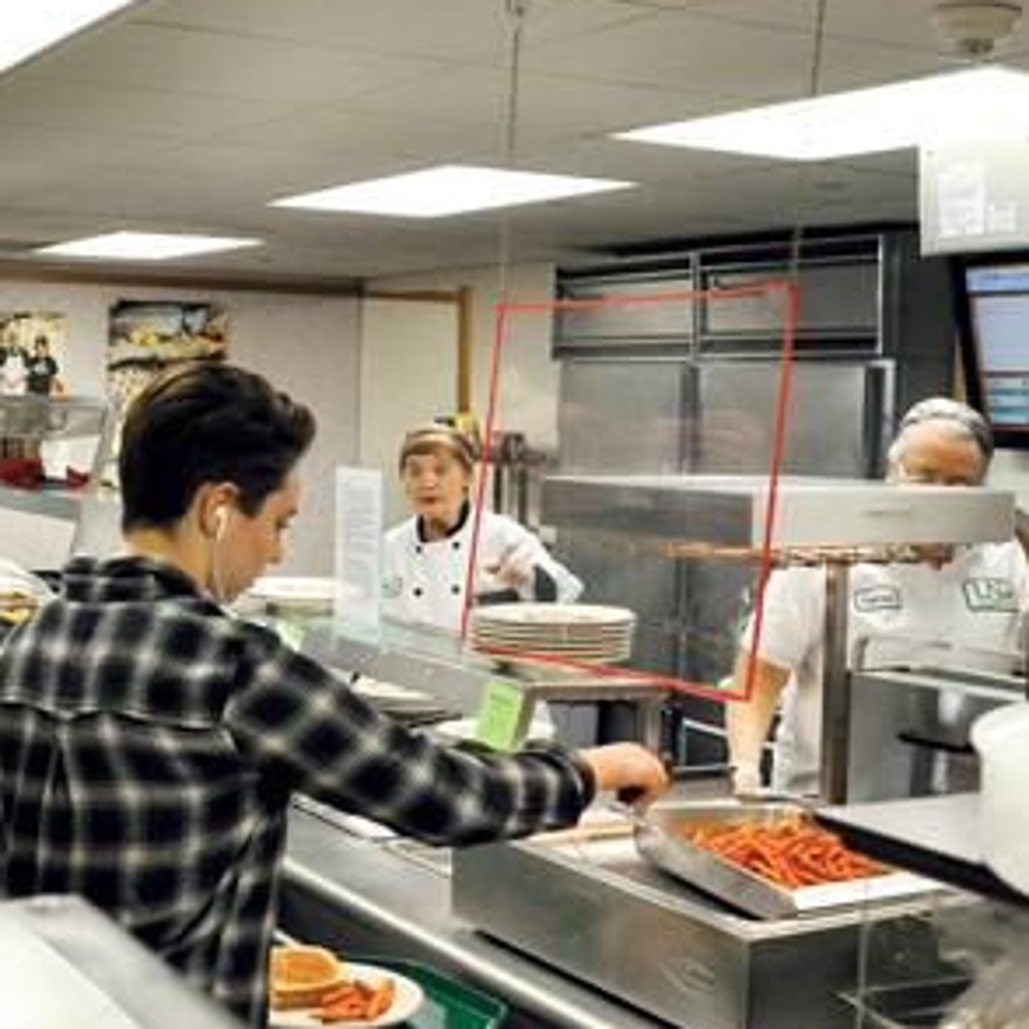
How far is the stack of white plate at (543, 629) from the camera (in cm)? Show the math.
Opposite edges: (470, 622), (635, 638)
Real size ≈ 27.1 cm
Size in pixels = √((635 - 470)² + (638 - 622)²) = 166 px
Focal length ≈ 1790 px
Depth = focal length × real size / size in pixels = 1790 × 27.1 / 166 = 292.2 cm
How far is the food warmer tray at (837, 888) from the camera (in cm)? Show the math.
Opposite edges: (635, 824), (943, 890)
Real size ≈ 40.2 cm
Size in pixels = √((943 - 635)² + (890 - 824)²) = 315 px
Depth = focal length × real size / size in pixels = 1790 × 40.2 / 315 = 228.4 cm
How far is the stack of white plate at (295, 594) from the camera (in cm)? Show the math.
Opposite edges: (246, 595), (336, 597)
Real size ≈ 19.6 cm
Size in pixels = √((336 - 246)² + (597 - 595)²) = 90 px
Depth = focal length × real size / size in pixels = 1790 × 19.6 / 90 = 389.8 cm
